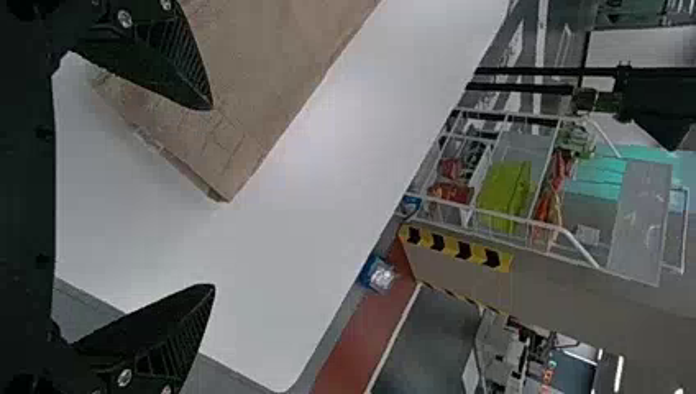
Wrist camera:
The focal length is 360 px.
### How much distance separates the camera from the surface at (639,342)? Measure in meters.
The surface at (639,342) lies at roughly 2.14 metres from the camera.

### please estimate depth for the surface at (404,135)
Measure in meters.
The distance from the camera to the surface at (404,135) is 0.72 metres.

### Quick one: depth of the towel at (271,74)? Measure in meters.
The camera's distance to the towel at (271,74) comes out to 0.40 metres.

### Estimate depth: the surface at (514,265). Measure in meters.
In camera coordinates, the surface at (514,265) has a depth of 2.26 metres.

